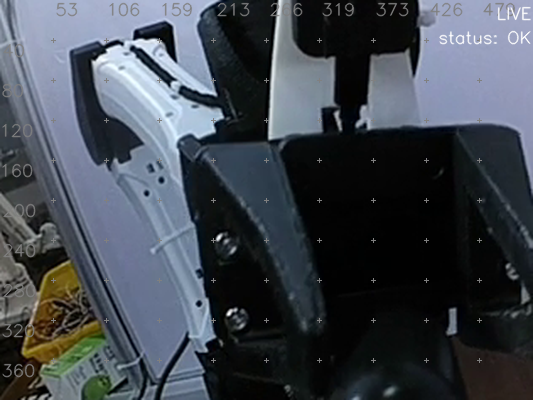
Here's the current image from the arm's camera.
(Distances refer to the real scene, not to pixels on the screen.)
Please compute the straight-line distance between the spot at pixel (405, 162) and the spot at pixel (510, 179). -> 0.039 metres.
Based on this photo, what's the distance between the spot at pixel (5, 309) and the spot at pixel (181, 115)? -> 1.164 metres.
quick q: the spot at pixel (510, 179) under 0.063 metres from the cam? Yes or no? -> No.
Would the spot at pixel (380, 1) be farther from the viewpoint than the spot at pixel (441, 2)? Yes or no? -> No.
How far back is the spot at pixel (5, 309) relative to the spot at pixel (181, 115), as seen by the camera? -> 0.942 metres.
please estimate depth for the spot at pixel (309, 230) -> 0.170 metres.
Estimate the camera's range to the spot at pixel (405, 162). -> 0.165 metres.
